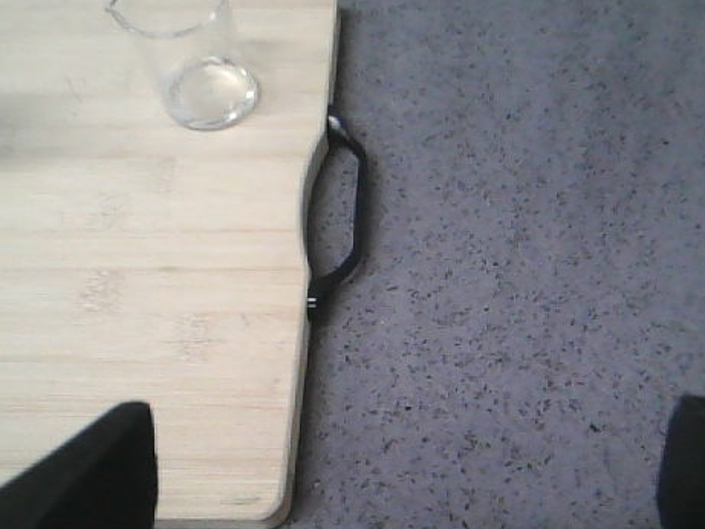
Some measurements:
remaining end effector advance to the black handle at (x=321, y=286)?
18.4 cm
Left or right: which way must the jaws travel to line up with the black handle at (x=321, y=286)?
left
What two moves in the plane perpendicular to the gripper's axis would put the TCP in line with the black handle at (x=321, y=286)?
left 3.9 cm, then down 5.2 cm
